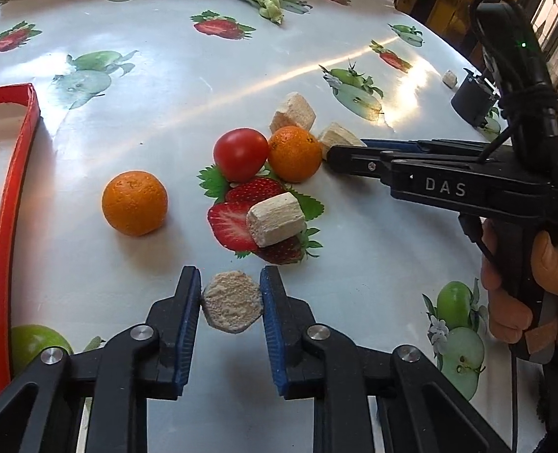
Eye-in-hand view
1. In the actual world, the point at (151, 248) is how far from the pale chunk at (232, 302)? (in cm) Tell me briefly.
About 6.7 cm apart.
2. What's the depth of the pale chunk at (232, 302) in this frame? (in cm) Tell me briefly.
About 11.0 cm from the camera.
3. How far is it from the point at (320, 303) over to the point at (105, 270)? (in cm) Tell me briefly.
About 11.8 cm.
